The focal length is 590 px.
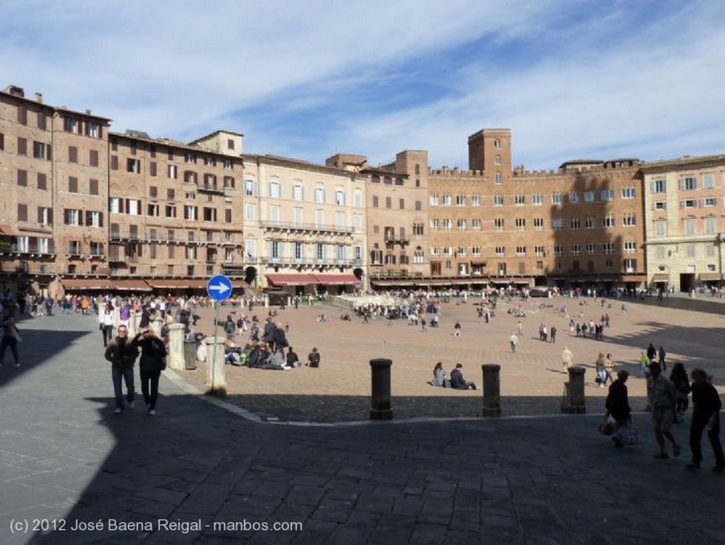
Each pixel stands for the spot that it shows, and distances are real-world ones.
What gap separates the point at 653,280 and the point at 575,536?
245 ft

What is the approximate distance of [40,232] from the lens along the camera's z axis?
4581 centimetres

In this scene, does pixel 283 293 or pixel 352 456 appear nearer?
pixel 352 456

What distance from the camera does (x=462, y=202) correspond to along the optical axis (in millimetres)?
78500

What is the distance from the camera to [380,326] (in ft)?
136

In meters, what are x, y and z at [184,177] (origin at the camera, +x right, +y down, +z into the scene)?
(-16.87, -8.99, 56.31)

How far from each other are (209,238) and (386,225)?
2330 cm

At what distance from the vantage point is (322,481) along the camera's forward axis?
19.6 feet

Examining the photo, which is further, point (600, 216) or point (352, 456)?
point (600, 216)

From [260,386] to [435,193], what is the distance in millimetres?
65915

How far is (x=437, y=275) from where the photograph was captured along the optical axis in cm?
7731

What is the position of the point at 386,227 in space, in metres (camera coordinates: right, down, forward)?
(2.99, -5.55, 72.75)

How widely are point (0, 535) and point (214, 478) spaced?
191cm

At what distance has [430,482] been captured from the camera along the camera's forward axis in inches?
243

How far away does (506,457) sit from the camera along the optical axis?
750 cm

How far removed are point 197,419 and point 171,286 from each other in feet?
152

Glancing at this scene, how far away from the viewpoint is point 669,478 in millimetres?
6875

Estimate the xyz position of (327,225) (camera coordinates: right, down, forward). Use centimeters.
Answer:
(-399, -540, 6762)

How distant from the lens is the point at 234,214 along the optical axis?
60062mm

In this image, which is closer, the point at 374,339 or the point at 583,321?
the point at 374,339

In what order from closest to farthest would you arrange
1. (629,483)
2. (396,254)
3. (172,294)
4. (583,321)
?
1. (629,483)
2. (583,321)
3. (172,294)
4. (396,254)

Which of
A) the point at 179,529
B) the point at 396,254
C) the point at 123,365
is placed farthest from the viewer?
the point at 396,254

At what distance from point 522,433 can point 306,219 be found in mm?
57954
